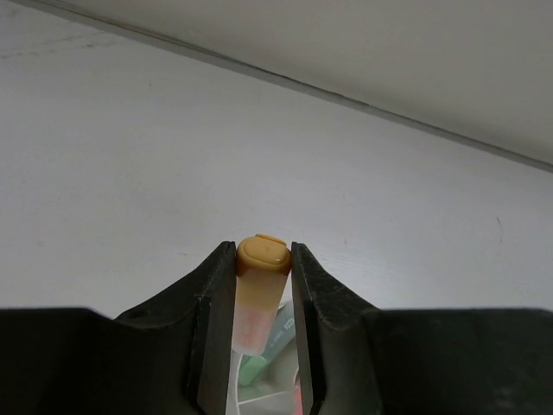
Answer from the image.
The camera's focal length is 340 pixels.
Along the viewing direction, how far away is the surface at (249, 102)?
468 millimetres.

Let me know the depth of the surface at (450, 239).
474 millimetres.

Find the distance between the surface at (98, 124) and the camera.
409 millimetres.

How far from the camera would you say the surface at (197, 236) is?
396 millimetres.

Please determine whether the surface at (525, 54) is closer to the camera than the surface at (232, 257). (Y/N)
N.

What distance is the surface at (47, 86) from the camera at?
408 millimetres.

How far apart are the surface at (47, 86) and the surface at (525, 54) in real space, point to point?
574 millimetres.

